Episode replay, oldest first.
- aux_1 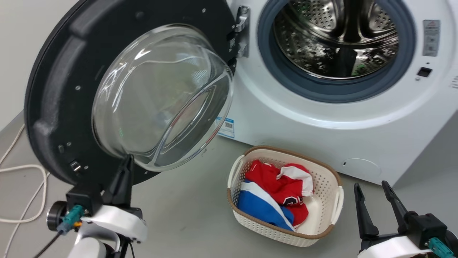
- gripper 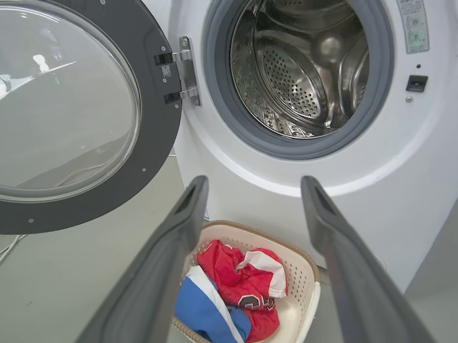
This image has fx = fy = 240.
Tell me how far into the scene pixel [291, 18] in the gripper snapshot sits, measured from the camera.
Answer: About 26.3 inches.
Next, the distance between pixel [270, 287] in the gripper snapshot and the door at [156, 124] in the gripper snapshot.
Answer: About 16.5 inches.
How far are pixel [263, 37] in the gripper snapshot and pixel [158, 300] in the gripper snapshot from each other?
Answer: About 33.0 inches.
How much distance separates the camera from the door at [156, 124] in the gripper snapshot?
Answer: About 19.1 inches.
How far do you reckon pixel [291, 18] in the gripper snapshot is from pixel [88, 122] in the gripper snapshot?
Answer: About 24.3 inches.
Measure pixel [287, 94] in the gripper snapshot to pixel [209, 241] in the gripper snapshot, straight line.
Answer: About 21.8 inches.
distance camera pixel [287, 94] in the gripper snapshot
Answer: About 31.4 inches.
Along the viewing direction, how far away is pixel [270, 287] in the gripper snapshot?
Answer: About 19.7 inches.
